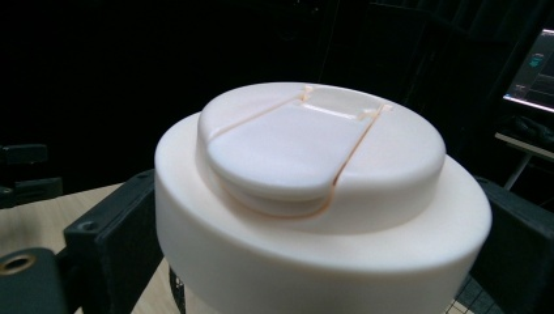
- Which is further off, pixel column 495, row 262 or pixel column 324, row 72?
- Pixel column 324, row 72
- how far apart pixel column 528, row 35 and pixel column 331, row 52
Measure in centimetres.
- 89 cm
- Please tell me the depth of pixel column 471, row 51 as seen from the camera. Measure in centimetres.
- 134 cm
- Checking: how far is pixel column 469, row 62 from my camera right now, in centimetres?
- 134 cm
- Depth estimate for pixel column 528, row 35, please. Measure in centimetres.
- 130 cm
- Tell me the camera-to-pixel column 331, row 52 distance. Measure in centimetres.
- 152 cm
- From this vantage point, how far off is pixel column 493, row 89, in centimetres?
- 129 cm
